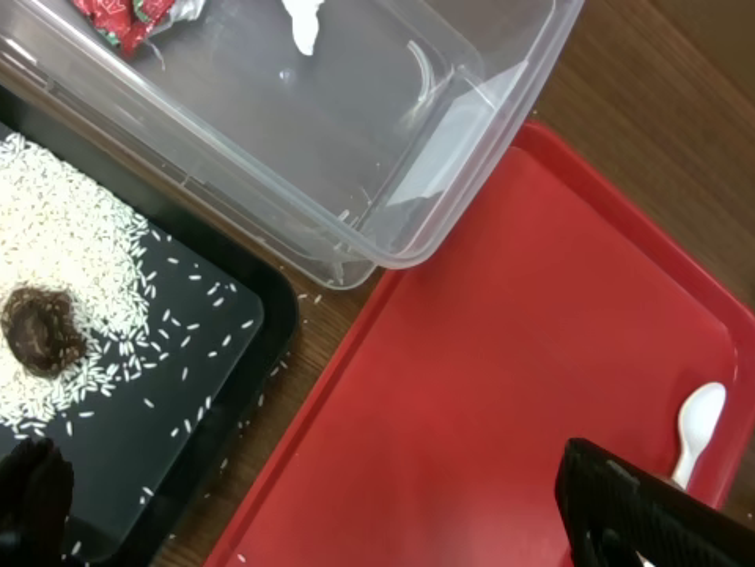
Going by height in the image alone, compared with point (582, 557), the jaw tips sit higher.
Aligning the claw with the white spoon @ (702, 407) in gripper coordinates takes 28.0cm right and 16.7cm down.
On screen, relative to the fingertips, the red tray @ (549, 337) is higher.
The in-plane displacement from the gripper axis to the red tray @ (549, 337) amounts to 15.9cm right and 11.1cm down.
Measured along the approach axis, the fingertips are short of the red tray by 22.3cm.
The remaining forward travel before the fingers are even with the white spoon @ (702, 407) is 21.9cm.
